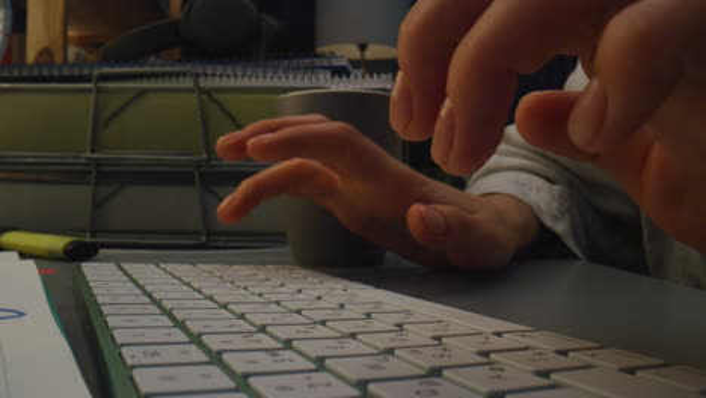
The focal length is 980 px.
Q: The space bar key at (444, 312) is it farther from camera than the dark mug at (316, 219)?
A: No
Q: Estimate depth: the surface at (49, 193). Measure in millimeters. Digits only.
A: 522
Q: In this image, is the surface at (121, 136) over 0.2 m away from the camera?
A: Yes
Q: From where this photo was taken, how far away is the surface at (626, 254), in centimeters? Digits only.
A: 59.7
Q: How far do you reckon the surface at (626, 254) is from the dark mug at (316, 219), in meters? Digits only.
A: 0.228
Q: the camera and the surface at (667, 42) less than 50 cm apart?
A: Yes
